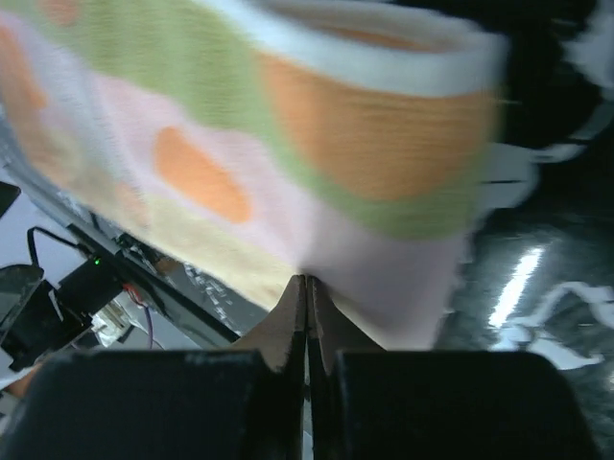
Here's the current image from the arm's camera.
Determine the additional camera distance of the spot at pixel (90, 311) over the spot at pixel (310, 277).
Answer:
The spot at pixel (90, 311) sits 34.7 centimetres further back.
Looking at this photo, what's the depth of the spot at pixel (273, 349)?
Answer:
Approximately 7.8 centimetres.
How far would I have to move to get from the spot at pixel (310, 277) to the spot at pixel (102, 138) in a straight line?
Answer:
Best guess: 12.0 centimetres.
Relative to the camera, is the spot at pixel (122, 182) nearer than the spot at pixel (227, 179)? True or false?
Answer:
false
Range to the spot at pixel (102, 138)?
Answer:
I'd say 17.4 centimetres.
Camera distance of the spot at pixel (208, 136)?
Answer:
12.6 centimetres.
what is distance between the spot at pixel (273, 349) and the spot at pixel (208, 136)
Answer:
The distance is about 7.9 centimetres.
